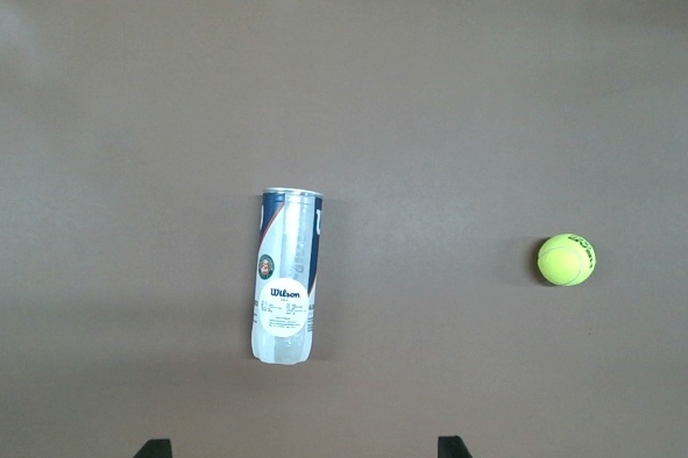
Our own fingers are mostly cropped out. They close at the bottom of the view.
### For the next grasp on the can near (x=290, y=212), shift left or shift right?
left

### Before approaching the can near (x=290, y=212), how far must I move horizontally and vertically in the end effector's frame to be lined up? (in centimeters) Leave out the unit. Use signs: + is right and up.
(-3.8, 9.7)

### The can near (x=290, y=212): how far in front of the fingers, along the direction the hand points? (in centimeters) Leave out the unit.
37.4

